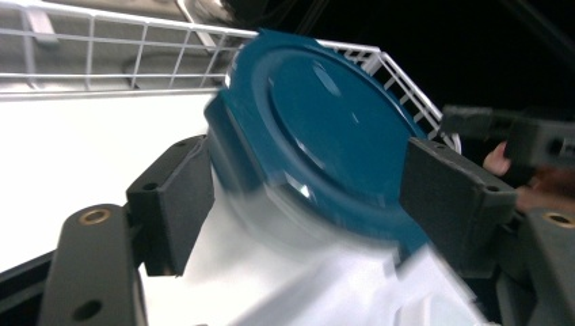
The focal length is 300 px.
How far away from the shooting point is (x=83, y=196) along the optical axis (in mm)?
316

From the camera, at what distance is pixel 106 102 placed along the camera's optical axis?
39.9cm

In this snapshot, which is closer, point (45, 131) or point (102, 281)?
point (102, 281)

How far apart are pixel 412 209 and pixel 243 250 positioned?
30.5 cm

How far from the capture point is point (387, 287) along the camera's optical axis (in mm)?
473

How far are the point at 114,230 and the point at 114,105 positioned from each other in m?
0.402

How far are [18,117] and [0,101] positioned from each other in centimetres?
2.8

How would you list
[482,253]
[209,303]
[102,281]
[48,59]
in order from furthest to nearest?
[48,59] → [209,303] → [482,253] → [102,281]

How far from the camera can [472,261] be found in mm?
79

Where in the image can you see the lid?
[326, 148]

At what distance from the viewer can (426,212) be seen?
3.69 inches

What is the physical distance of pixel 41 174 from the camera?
1.011ft

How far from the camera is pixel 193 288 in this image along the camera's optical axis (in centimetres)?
31.9

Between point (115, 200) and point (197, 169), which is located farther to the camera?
point (115, 200)

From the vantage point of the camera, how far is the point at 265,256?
385 mm

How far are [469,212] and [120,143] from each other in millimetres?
397

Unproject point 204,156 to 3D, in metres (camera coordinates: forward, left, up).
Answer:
(0.099, 0.028, 0.002)

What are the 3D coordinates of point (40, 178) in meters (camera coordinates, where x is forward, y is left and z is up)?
(0.306, 0.259, -0.016)
